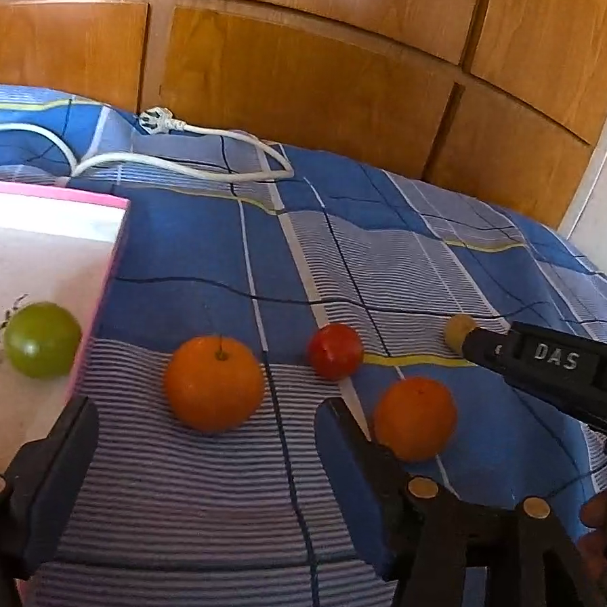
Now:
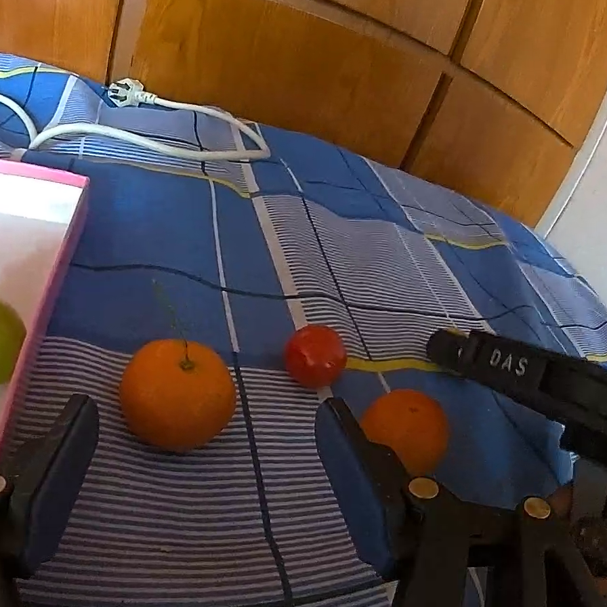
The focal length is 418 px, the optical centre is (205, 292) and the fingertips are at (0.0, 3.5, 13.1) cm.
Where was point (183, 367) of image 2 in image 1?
[218, 357]
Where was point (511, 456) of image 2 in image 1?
[529, 444]
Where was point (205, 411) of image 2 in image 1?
[238, 398]
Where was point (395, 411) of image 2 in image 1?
[406, 399]
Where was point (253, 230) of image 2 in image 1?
[280, 244]
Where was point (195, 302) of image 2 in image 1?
[228, 308]
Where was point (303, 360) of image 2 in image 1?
[324, 355]
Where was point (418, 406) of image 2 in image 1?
[428, 394]
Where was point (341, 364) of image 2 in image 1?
[359, 358]
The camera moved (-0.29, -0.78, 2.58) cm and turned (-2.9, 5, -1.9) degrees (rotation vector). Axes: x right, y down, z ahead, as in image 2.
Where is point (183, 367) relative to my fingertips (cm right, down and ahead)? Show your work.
Same point in image 1: (218, 357)
Lens distortion: small
Corrected for the turn = (218, 357) rotated by (2.9, -5, 1.9) degrees = (180, 335)
Disparity in y = 335 - 367 = -32 px
Pixels from centre = 335 - 292 = 43 px
Depth = (focal length · move down - pixels from centre · move ahead) / disparity = (418 · (-0.78) - 43 · 2.58) / (-32) = (-326.04 - 110.94) / (-32) = -436.98 / (-32) = 13.7 cm
Right of the camera = (x - centre x) · depth / focal length = (183 - 205) · 13.7 / 418 = -0.7 cm
Down from the camera = (y - centre y) · depth / focal length = (367 - 292) · 13.7 / 418 = 2.5 cm
From the fingertips = (right, down, depth) - fingertips = (-0.7, 2.5, 13.7) - (0.0, 3.5, 13.1) = (-0.7, -1.0, 0.6) cm
Is that point where the fingertips would close? maybe
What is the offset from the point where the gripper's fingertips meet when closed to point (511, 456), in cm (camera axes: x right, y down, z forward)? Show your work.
Same point in image 1: (529, 444)
Lens distortion: large, but it mostly cancels out here
Corrected for the turn = (529, 444) rotated by (2.9, -5, 1.9) degrees = (465, 422)
Disparity in x = 465 - 511 = -46 px
Pixels from centre = 465 - 205 = 260 px
Depth = (focal length · move right - pixels from centre · move ahead) / disparity = (418 · (-0.29) - 260 · 2.58) / (-46) = (-121.22 - 670.8) / (-46) = -792.02 / (-46) = 17.2 cm
Right of the camera ≈ 17.1 cm
Down from the camera ≈ 9.1 cm
From the fingertips = (right, down, depth) - fingertips = (17.1, 9.1, 17.2) - (0.0, 3.5, 13.1) = (17.1, 5.6, 4.1) cm
Is that point where the fingertips would close? no
